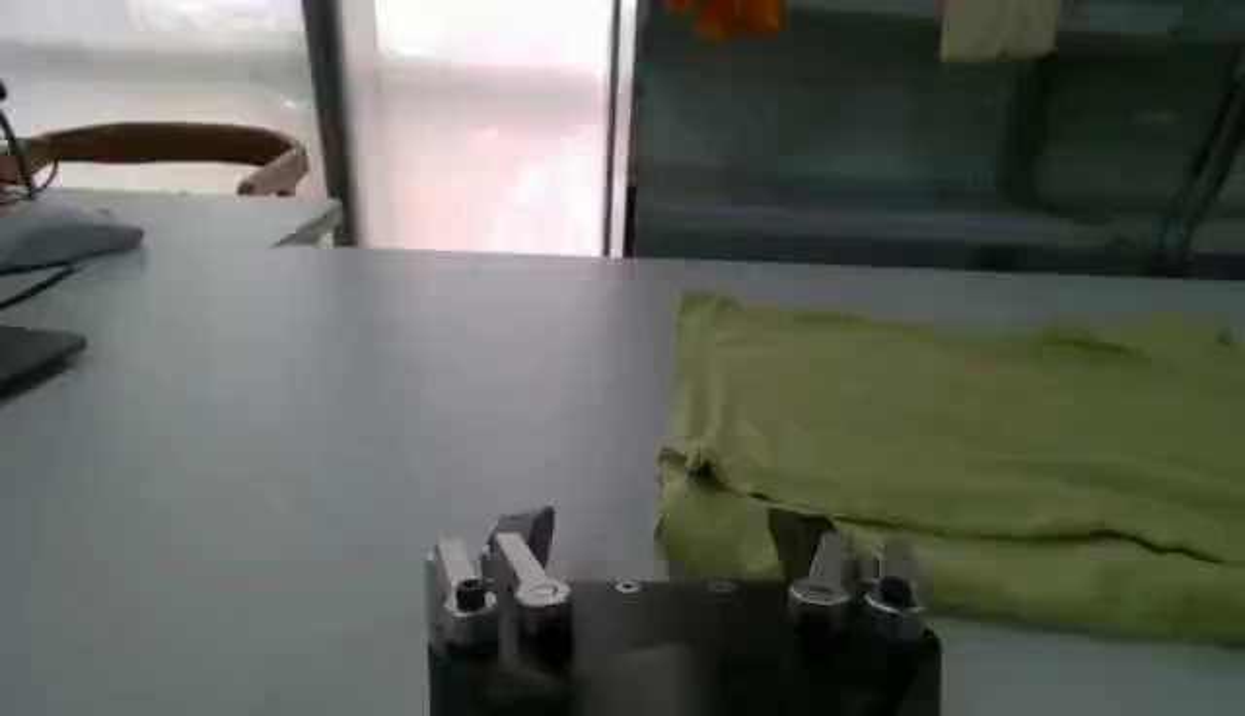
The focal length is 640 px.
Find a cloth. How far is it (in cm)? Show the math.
Pixel: (993, 28)
Opposite edges: (944, 30), (1055, 30)
Span in pixels = 1055 - 944 = 111 px
Actual span ~ 18.9 cm
Distance = focal length * actual span / span in pixels = 640 * 18.9 / 111 = 109.0 cm
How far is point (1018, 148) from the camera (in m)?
1.47
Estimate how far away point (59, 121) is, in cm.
159.7
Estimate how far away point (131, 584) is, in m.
0.21
